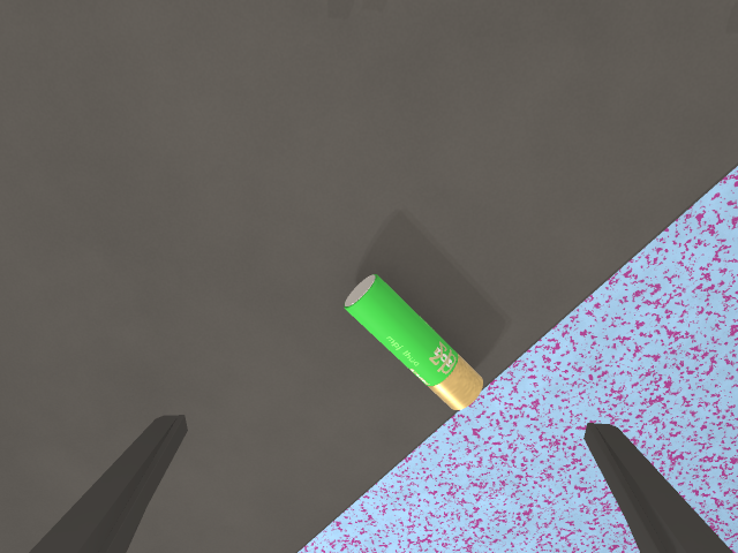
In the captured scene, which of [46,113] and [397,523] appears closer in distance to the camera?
[46,113]

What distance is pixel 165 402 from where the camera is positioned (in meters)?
0.18

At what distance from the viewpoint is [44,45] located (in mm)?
131

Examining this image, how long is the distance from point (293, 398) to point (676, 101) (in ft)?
0.48

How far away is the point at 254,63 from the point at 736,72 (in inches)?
4.95

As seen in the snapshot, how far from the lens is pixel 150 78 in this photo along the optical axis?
133 mm

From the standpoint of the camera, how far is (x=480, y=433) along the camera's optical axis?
1.01 m

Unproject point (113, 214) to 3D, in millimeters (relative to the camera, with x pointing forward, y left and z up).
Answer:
(149, 79, 19)

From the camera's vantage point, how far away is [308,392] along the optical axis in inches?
6.70

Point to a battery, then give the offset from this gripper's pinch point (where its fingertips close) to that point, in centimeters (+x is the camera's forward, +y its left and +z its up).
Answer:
(414,342), offset (3.5, -1.0, 1.4)

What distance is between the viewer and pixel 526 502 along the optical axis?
107.2 cm

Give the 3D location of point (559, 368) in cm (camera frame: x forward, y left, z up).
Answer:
(93.5, -37.1, -17.8)

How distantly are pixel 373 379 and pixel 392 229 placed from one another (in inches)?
2.14

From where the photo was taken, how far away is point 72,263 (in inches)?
6.15

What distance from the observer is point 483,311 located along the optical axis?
154 millimetres

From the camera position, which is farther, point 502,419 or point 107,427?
point 502,419

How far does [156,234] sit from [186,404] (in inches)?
2.56

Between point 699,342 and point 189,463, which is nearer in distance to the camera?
point 189,463
